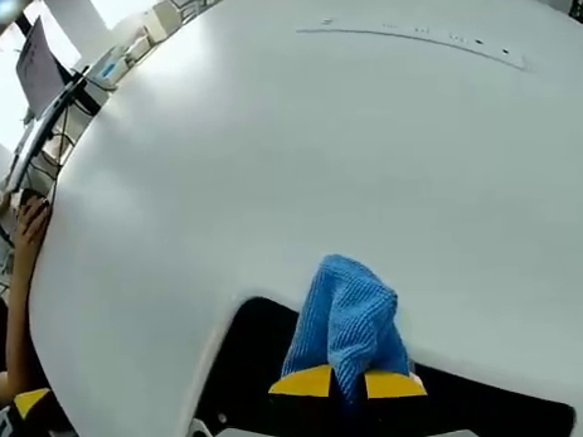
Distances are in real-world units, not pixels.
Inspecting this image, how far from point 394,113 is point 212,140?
0.161 metres

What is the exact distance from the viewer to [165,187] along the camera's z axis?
0.745 feet

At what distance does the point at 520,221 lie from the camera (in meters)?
0.128

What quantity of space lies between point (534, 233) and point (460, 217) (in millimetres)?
59

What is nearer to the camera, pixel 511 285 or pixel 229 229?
pixel 511 285

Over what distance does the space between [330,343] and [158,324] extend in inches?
5.63

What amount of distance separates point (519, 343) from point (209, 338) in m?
0.196

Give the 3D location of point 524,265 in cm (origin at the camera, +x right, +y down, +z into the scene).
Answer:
(14.4, 2.5, 11.6)

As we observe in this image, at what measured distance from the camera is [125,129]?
33.0 cm

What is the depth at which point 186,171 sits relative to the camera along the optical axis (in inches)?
8.88

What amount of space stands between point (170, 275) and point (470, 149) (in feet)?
0.803

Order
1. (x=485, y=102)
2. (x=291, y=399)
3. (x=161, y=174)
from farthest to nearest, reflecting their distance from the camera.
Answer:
(x=161, y=174) → (x=485, y=102) → (x=291, y=399)

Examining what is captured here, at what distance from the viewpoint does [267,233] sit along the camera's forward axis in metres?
0.174

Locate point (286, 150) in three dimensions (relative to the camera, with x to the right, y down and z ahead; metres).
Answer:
(-0.005, -0.053, 0.201)

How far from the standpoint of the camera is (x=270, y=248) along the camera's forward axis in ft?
0.555

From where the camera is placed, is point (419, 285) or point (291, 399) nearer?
point (291, 399)

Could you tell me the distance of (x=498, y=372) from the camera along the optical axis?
96 millimetres

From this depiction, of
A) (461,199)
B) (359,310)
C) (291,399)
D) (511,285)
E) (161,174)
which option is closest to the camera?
(291,399)

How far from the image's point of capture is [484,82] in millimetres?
188

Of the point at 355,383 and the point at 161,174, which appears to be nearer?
the point at 355,383

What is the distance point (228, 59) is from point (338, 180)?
0.265 metres

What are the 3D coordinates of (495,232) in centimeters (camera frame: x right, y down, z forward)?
(12.8, 0.5, 13.1)

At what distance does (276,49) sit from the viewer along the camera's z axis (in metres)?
0.287
